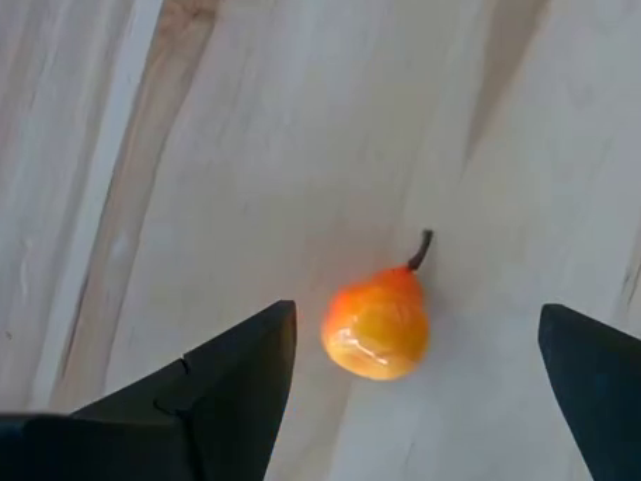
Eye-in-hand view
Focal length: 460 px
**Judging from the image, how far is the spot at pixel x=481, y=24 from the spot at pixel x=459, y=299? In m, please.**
Around 0.094 m.

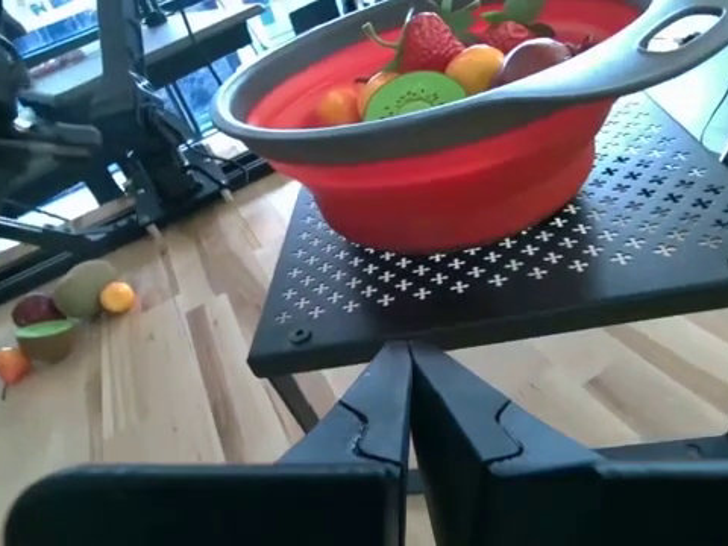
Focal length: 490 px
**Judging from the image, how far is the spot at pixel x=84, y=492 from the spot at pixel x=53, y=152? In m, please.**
Around 0.507 m.

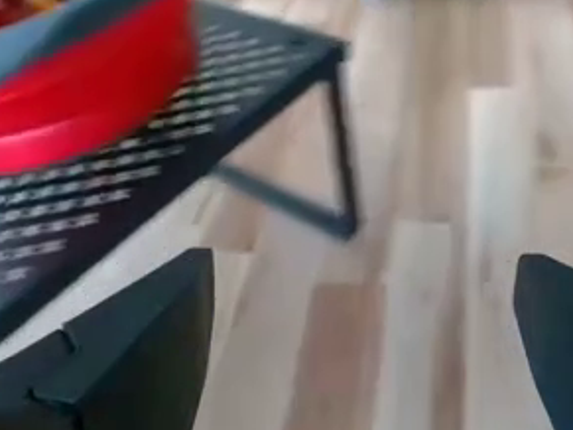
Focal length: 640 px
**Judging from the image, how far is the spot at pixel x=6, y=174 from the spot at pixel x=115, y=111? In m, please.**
Around 0.065 m.

